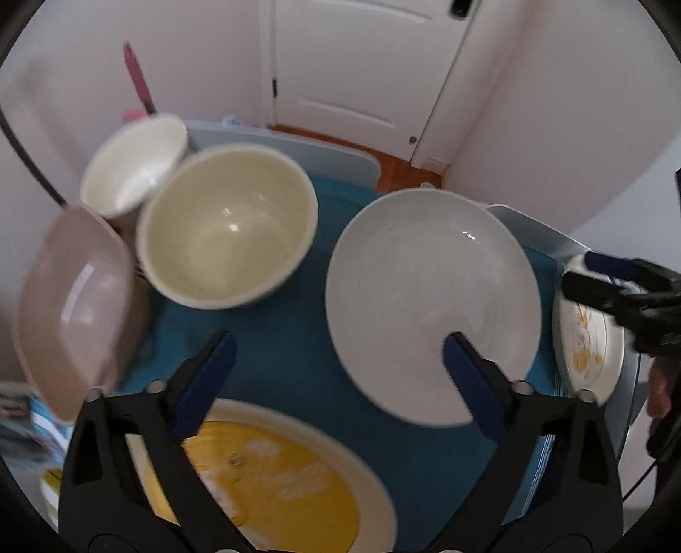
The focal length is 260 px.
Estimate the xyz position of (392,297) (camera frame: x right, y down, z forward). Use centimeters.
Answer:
(3.9, 2.0, 19.9)

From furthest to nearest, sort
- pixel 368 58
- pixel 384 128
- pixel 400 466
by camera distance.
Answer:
pixel 384 128, pixel 368 58, pixel 400 466

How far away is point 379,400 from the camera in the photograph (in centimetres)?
16.6

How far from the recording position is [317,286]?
0.200m

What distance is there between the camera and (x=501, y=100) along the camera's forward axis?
66.5 cm

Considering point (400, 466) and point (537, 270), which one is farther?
point (537, 270)

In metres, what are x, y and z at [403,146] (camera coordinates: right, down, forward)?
(0.287, -0.579, 1.086)

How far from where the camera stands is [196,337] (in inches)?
6.73

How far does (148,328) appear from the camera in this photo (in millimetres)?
165

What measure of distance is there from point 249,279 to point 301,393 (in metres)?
0.089

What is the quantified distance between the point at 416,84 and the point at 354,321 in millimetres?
1018

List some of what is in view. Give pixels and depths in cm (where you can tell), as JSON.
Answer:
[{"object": "yellow-centred plate", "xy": [277, 481]}, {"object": "white bowl", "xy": [132, 164]}, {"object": "pinkish bowl", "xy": [77, 315]}, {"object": "cream bowl", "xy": [226, 226]}, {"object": "blue cloth", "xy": [290, 340], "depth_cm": 18.2}, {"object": "white door", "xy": [362, 64], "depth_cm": 80.3}]

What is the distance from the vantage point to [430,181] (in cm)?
115.3

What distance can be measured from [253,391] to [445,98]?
109.1cm

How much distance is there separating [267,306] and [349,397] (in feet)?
0.296

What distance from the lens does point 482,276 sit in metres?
0.210

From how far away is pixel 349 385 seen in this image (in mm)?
174

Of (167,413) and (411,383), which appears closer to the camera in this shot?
(167,413)
